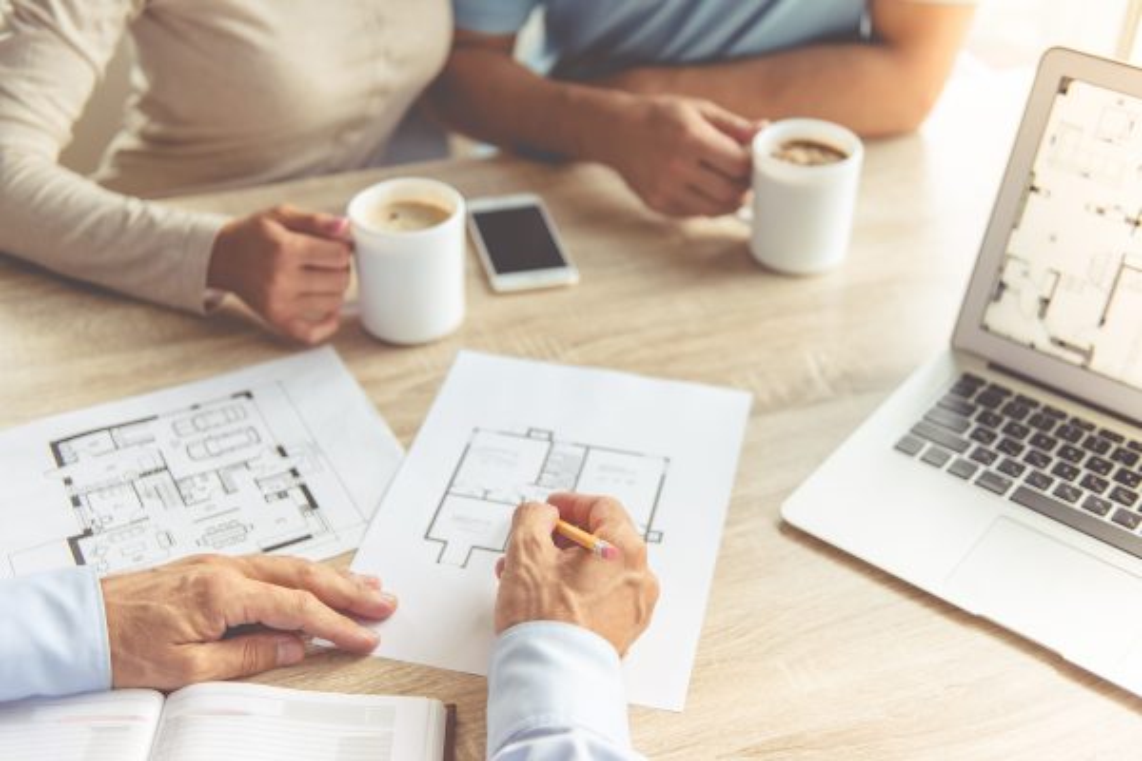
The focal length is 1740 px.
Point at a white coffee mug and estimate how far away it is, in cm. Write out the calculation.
Position in the image: (410, 263)
Edges: (404, 177), (413, 343)
Span in the image = √((413 - 404)² + (343 - 177)²) = 166 px
Physical span ≈ 11.3 cm
Depth = focal length · physical span / span in the image = 1740 · 11.3 / 166 = 118.4 cm
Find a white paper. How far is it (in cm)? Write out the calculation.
Position in the image: (535, 459)
Edges: (356, 558), (737, 451)
Span in the image = √((737 - 356)² + (558 - 451)²) = 396 px
Physical span ≈ 24.8 cm
Depth = focal length · physical span / span in the image = 1740 · 24.8 / 396 = 109.0 cm
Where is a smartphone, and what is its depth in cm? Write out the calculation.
Position in the image: (518, 244)
Edges: (474, 198), (558, 284)
Span in the image = √((558 - 474)² + (284 - 198)²) = 120 px
Physical span ≈ 9.0 cm
Depth = focal length · physical span / span in the image = 1740 · 9.0 / 120 = 130.5 cm
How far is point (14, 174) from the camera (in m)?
1.234
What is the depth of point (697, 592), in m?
1.021
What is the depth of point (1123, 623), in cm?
99.3
